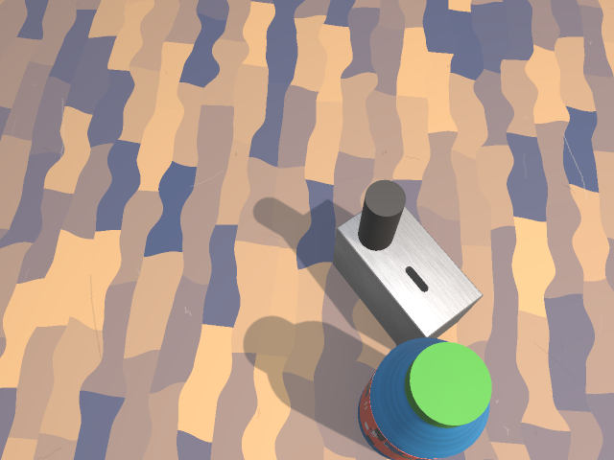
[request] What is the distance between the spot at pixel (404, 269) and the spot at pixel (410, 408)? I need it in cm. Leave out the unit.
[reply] 8.9
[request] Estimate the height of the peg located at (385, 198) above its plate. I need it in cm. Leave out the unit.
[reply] 4.4
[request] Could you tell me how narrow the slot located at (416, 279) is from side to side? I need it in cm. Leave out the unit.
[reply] 0.4
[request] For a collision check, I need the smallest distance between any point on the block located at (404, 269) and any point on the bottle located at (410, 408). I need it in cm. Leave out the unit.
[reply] 0.6
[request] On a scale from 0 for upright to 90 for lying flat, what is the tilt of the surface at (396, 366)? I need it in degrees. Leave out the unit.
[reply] 26
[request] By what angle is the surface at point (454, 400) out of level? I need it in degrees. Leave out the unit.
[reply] 0
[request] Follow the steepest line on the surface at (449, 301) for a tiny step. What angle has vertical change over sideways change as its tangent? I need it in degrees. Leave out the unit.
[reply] 0
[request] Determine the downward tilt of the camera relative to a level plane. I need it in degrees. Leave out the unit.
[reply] 67
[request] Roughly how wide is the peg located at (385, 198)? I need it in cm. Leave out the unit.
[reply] 1.9
